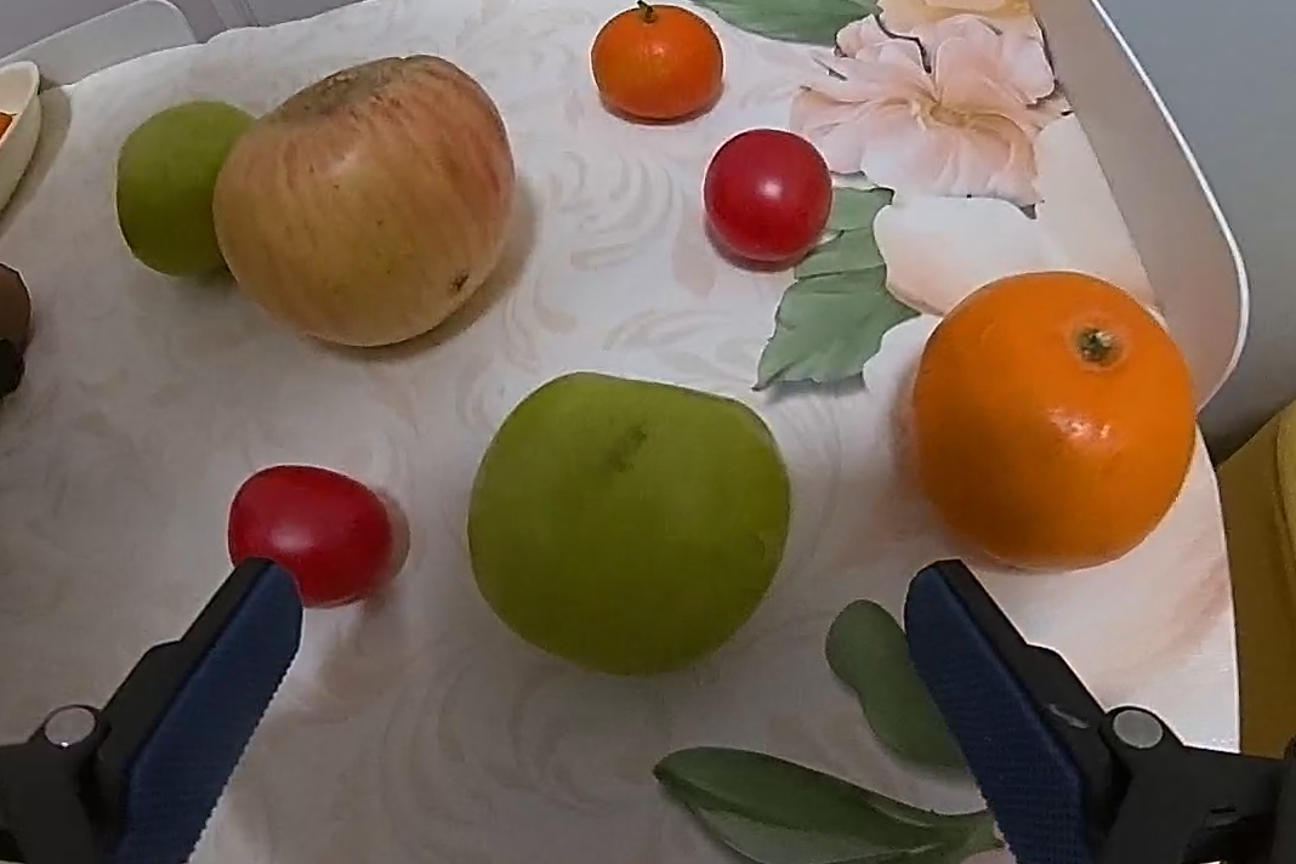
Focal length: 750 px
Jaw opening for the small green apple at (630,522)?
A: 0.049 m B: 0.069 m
A
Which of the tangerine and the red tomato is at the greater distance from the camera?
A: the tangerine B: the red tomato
A
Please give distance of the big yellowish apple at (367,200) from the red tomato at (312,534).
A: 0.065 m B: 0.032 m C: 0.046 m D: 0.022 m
A
